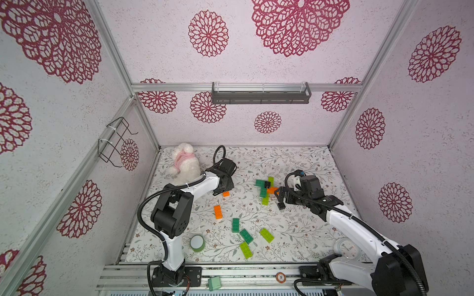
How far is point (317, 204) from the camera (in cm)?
60.3
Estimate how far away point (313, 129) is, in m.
1.192
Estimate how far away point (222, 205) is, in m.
0.968
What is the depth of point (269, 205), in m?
0.967
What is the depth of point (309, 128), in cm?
118.4
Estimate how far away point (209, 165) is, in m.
1.140
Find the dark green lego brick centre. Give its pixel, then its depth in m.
(261, 183), 1.011 m
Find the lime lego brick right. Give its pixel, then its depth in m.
(271, 179), 1.035 m
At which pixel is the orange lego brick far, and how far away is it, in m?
(271, 190), 0.977 m
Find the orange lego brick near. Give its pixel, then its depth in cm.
(217, 209), 93.7 cm
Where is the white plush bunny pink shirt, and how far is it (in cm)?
(185, 168), 103.3 cm
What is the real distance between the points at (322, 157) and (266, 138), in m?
0.376
